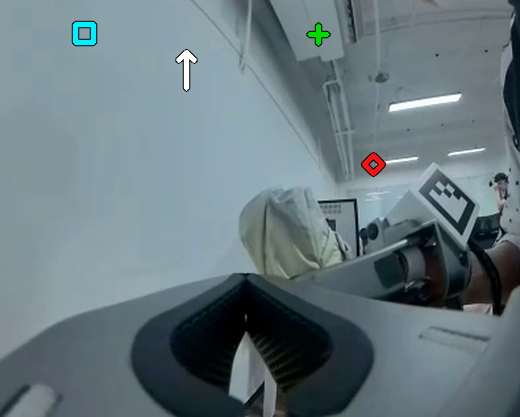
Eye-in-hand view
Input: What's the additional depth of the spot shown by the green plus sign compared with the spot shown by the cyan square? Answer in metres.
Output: 1.173 m
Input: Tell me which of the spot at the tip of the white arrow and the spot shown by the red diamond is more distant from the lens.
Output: The spot shown by the red diamond
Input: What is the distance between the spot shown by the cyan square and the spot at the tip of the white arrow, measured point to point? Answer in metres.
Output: 0.425 m
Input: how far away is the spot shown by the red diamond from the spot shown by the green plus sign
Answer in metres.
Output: 5.496 m
